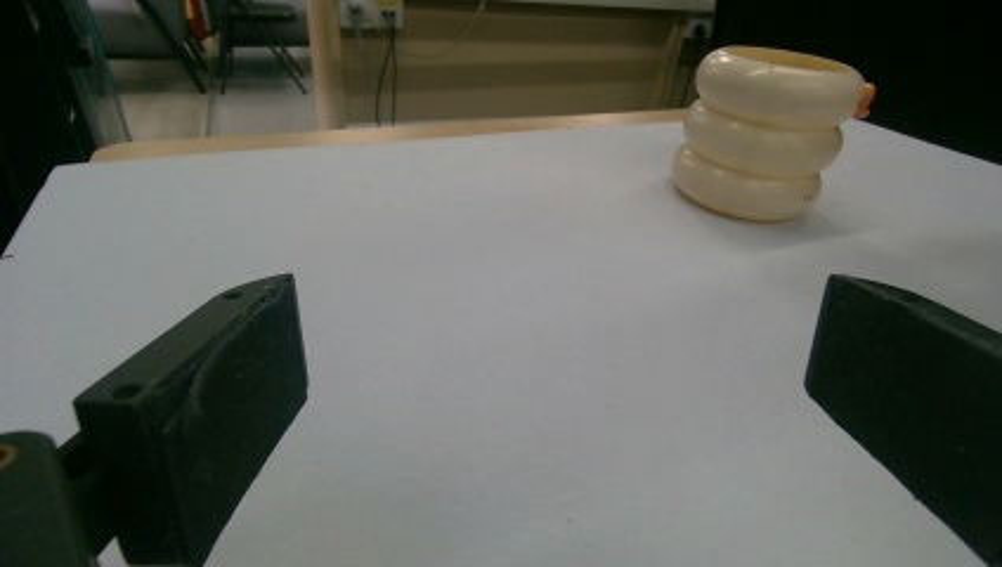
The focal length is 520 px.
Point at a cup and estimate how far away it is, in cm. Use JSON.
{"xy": [781, 95], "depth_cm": 30.7}
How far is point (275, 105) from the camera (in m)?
2.746
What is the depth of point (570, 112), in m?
1.789
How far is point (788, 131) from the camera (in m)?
0.320
